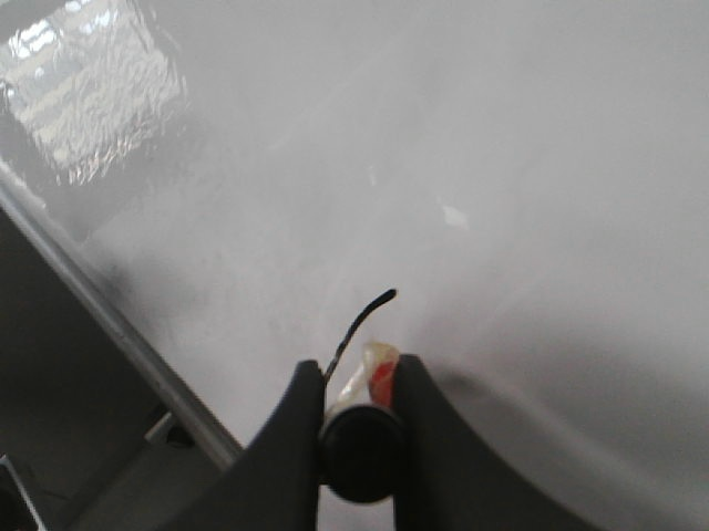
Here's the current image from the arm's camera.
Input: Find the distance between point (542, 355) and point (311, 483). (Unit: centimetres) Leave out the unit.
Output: 10.8
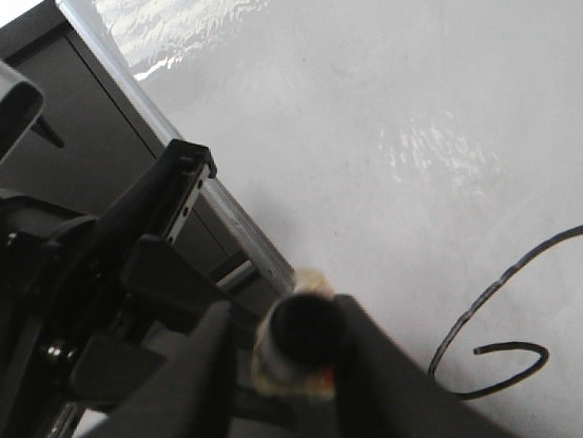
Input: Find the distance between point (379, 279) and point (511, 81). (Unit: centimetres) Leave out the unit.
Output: 10.7
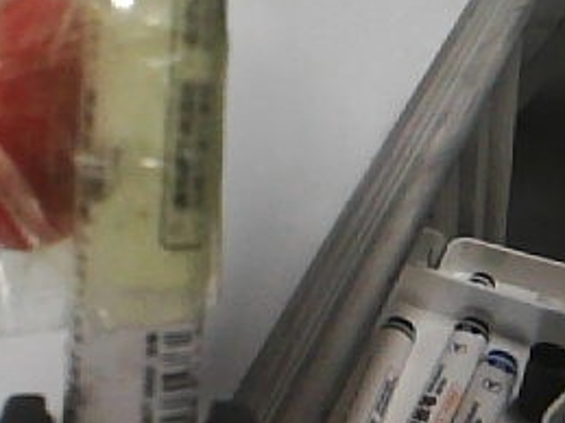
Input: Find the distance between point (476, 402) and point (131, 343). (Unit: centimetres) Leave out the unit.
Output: 36.2
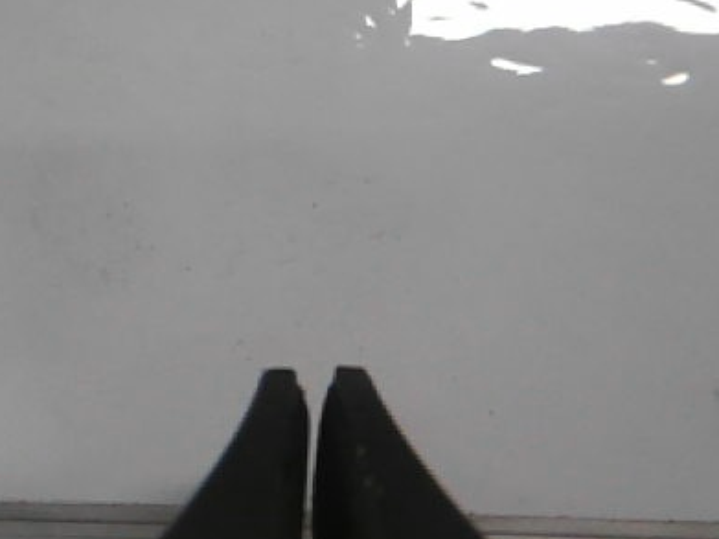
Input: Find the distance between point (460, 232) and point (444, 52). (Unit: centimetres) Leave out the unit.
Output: 3.5
